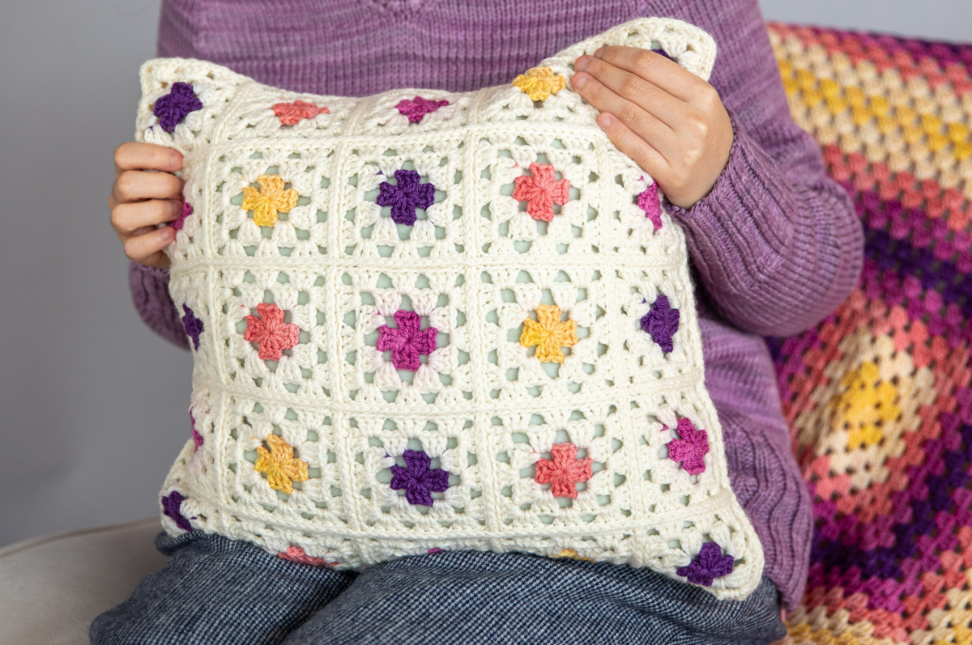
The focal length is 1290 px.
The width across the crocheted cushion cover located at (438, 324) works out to 46.1 cm.
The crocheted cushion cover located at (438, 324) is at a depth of 92.8 cm.
